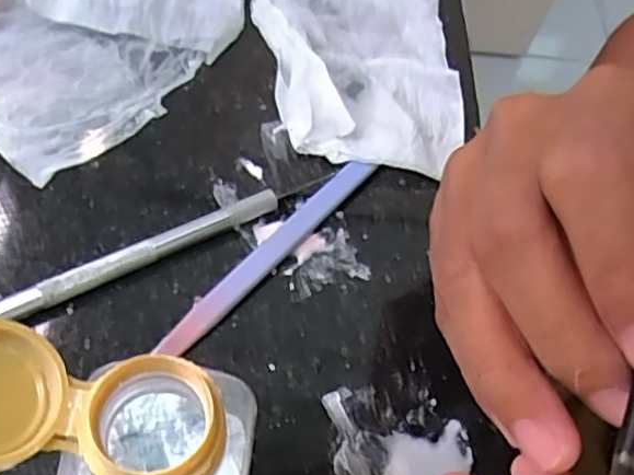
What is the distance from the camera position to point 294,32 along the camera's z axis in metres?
0.295

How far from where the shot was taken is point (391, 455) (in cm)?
19.9

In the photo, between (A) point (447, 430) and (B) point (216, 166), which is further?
(B) point (216, 166)

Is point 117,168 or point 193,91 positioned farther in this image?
point 193,91

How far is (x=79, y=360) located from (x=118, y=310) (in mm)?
21

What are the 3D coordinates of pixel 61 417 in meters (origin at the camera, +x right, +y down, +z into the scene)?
(-0.051, 0.036, 0.129)

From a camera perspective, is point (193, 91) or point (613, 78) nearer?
point (613, 78)

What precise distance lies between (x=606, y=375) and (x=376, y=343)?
0.284 ft

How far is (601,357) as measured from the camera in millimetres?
145

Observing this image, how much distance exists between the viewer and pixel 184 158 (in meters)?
0.257

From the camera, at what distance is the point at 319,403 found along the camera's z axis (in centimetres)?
20.6

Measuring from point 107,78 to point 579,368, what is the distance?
21.6 cm

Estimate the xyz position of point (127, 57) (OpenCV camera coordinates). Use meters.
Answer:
(-0.082, -0.078, 0.285)

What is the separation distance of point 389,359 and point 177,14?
179mm

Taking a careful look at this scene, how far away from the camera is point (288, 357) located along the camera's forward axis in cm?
21.3

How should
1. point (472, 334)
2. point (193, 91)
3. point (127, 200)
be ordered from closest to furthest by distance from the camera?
point (472, 334)
point (127, 200)
point (193, 91)

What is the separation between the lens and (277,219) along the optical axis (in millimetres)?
244

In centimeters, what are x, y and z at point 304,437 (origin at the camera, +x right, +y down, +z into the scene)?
(-0.4, 6.1, 19.9)

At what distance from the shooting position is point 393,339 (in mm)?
222

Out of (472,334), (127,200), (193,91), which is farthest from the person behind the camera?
(193,91)

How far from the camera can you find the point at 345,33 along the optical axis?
310 mm

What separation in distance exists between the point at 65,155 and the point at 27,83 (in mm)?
43

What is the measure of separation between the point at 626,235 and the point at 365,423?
0.328ft
